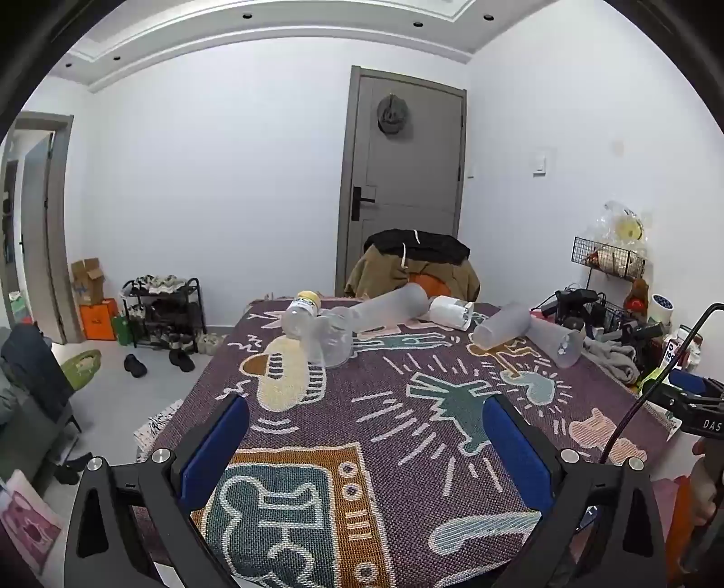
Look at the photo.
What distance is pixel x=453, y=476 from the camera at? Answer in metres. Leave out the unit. 0.258
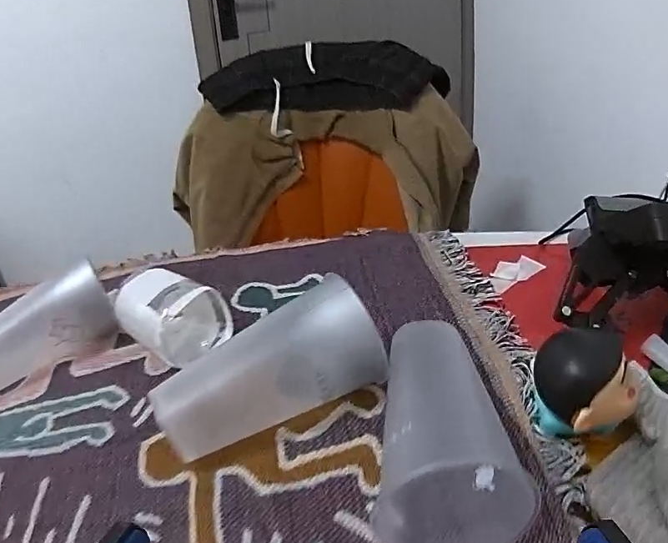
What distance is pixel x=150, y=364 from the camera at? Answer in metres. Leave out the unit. 0.424
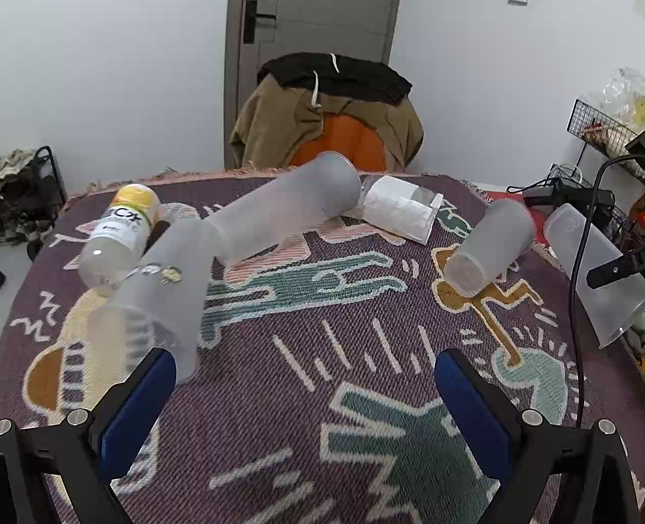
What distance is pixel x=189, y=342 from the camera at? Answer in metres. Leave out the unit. 0.195
